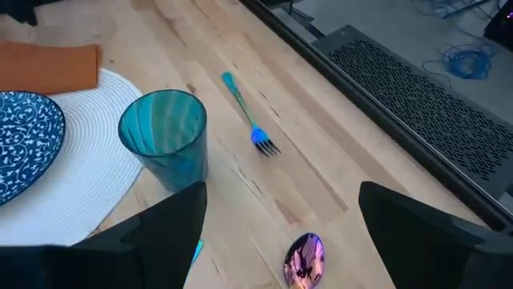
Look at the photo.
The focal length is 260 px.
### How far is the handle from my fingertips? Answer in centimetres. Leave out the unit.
39.0

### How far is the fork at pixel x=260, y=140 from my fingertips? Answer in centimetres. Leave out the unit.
27.5

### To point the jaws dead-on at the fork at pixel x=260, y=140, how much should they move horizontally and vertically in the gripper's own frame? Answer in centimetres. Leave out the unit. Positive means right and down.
-0.6, 7.1

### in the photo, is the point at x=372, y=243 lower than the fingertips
yes

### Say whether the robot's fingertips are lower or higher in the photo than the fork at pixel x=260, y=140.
lower

